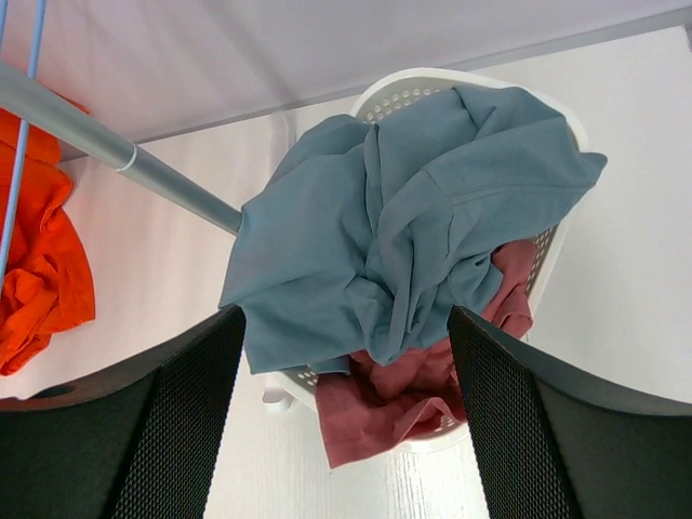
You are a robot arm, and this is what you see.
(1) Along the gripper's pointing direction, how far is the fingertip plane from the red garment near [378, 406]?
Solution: I'd say 5.4 centimeters.
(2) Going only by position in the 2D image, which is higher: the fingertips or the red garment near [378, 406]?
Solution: The fingertips are higher in the 2D image.
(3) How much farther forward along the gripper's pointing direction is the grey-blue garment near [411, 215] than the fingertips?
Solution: Roughly 12.3 centimeters.
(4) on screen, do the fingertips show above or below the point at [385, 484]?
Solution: The fingertips appear above the point at [385, 484] in the shot.
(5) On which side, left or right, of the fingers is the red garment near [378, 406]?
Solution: That's right.
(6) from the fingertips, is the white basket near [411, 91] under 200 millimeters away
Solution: No.
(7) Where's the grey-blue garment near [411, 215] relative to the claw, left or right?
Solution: Confirmed: right.
